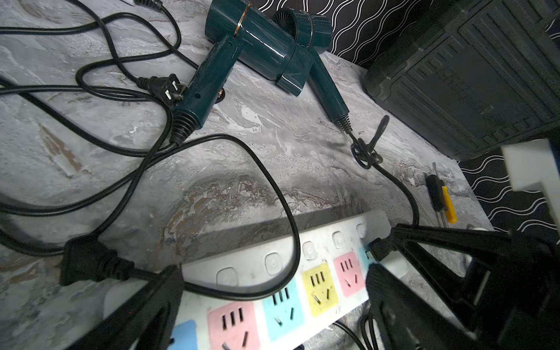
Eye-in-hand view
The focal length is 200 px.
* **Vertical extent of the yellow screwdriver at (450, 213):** 1.9 cm.
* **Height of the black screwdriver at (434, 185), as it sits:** 1.8 cm.
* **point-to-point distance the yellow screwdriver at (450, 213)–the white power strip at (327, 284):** 36.0 cm.
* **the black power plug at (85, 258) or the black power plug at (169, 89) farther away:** The black power plug at (169, 89).
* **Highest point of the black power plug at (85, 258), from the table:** 2.2 cm.
